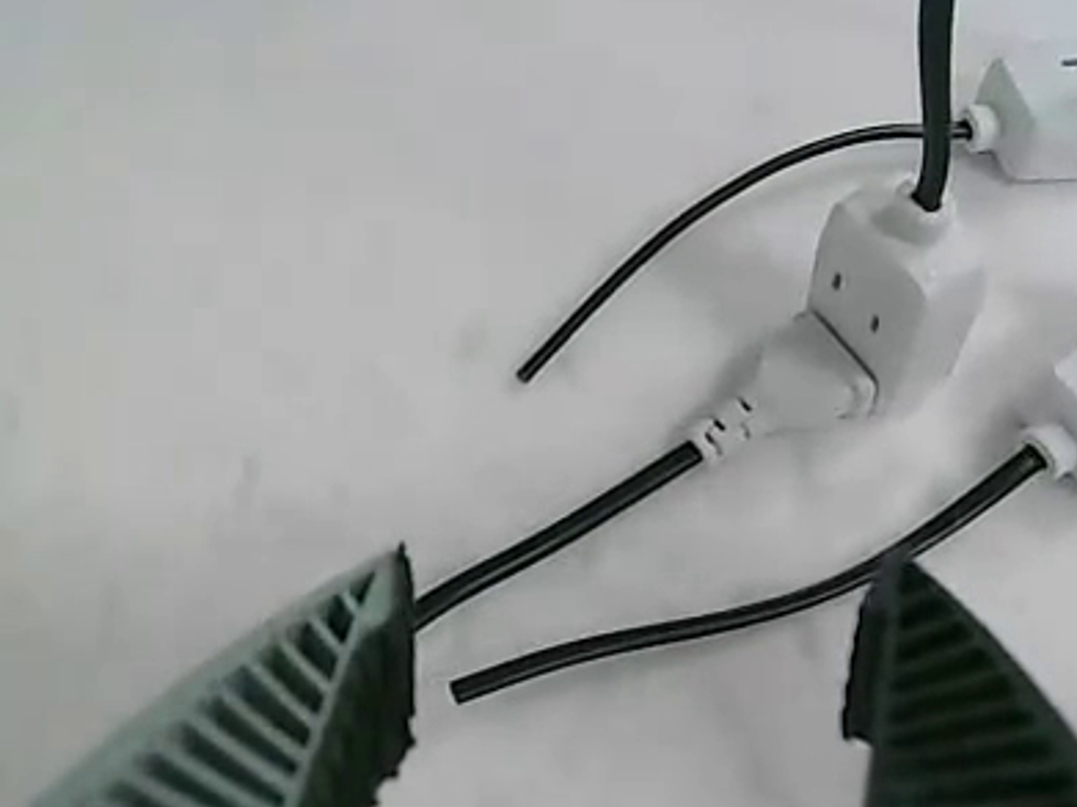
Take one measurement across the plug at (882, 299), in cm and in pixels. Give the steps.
Physical size ≈ 3.1 cm
Edges: (832, 332), (971, 243)
Size in the image = sqrt((971 - 832)^2 + (332 - 243)^2) = 165 px
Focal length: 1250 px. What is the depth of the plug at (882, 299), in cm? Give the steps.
Depth = focal length * physical size / size in the image = 1250 * 3.1 / 165 = 23.5 cm
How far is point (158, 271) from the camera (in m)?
0.248
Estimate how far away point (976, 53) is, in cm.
27.1
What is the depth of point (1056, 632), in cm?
21.7
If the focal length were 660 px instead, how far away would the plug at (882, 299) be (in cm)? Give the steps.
Depth = focal length * physical size / size in the image = 660 * 3.1 / 165 = 12.4 cm
